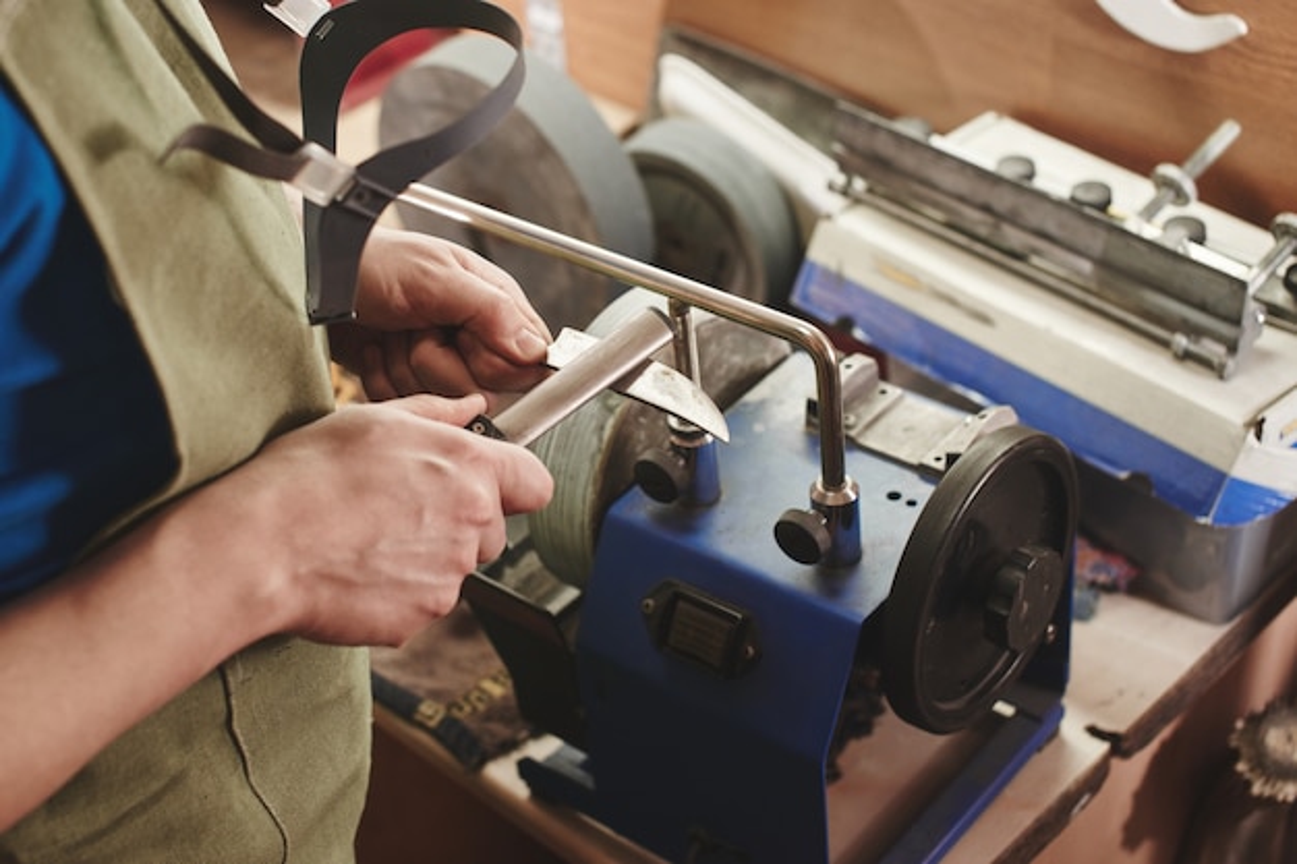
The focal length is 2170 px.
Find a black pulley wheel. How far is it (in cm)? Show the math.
Pixel: (978, 579)
Edge pixels: (920, 728), (1036, 432)
Size in the image = sqrt((1036 - 920)^2 + (728 - 432)^2) = 318 px
Actual size ≈ 16.7 cm
Distance from the camera = focal length * actual size / size in the image = 2170 * 16.7 / 318 = 114.0 cm
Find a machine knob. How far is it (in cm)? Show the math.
Pixel: (1024, 597)
Edge pixels: (1001, 647), (1043, 545)
Size in the image = sqrt((1043 - 1001)^2 + (647 - 545)^2) = 110 px
Actual size ≈ 5.7 cm
Distance from the camera = focal length * actual size / size in the image = 2170 * 5.7 / 110 = 112.4 cm
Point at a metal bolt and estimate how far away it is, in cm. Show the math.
Pixel: (1188, 173)
Edge pixels: (1140, 218), (1237, 125)
Size in the image = sqrt((1237 - 1140)^2 + (218 - 125)^2) = 134 px
Actual size ≈ 8.9 cm
Distance from the camera = focal length * actual size / size in the image = 2170 * 8.9 / 134 = 144.1 cm
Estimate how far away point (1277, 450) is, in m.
1.312
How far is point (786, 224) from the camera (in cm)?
171.1
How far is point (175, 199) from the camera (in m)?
0.889
